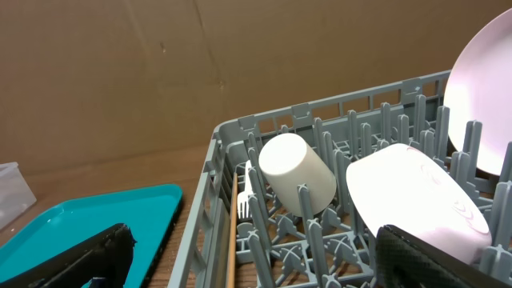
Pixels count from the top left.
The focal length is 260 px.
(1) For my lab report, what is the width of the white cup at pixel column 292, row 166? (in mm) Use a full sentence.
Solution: In reality, the white cup at pixel column 292, row 166 is 65 millimeters wide.
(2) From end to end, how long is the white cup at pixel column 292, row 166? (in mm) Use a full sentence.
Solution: Tip to tip, the white cup at pixel column 292, row 166 measures about 104 millimeters.
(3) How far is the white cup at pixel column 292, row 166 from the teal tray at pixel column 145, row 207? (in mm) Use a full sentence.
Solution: The distance of the white cup at pixel column 292, row 166 from the teal tray at pixel column 145, row 207 is about 312 millimeters.
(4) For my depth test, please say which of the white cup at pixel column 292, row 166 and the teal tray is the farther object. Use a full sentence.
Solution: Given the white cup at pixel column 292, row 166 and the teal tray, the farther one from the lens is the teal tray.
